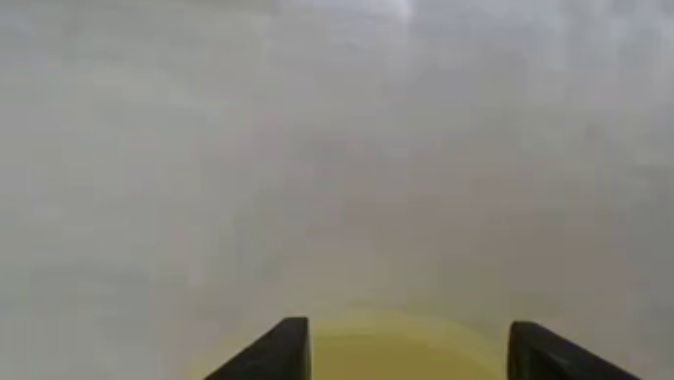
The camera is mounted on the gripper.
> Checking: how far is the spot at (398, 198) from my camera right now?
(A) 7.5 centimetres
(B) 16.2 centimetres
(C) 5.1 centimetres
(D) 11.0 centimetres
(B)
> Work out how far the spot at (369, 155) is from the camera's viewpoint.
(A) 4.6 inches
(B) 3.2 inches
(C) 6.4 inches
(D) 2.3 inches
(C)
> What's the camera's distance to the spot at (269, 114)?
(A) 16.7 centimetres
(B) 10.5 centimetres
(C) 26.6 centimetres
(A)
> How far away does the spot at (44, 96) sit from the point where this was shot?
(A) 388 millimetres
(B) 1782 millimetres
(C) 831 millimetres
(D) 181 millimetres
(D)
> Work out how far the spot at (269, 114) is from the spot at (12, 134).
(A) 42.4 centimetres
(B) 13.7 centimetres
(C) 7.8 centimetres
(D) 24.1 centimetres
(C)
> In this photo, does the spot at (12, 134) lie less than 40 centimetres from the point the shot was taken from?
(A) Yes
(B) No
(A)
